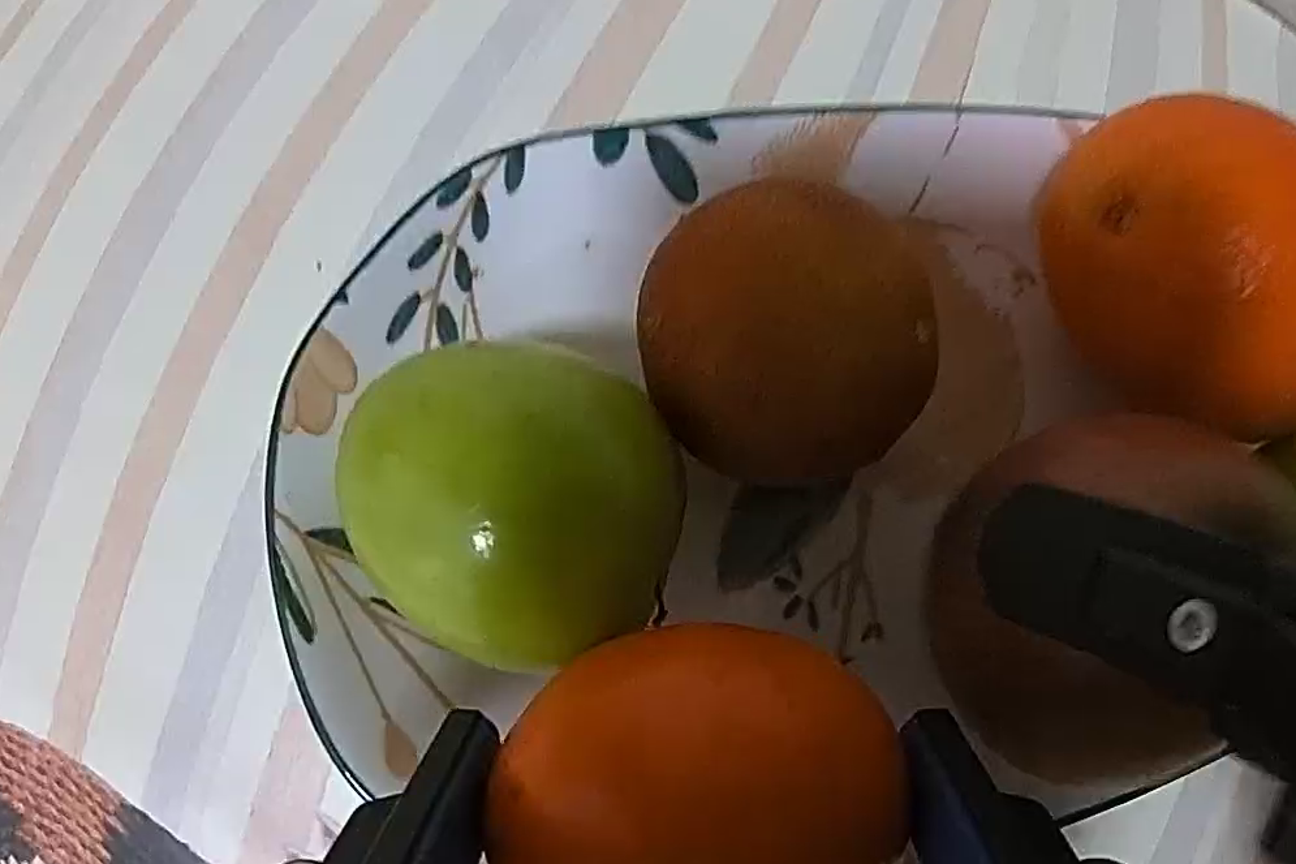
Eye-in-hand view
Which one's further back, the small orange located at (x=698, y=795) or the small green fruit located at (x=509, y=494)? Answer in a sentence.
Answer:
That would be the small green fruit.
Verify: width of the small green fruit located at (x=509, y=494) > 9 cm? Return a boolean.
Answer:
false
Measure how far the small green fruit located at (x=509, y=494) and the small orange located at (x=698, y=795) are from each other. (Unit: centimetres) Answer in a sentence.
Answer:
I'd say 5.1 cm.
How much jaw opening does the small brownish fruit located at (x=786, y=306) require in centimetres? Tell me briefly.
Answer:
Close to 4.9 cm.
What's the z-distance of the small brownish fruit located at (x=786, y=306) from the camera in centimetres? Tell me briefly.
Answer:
11.8 cm from the camera.
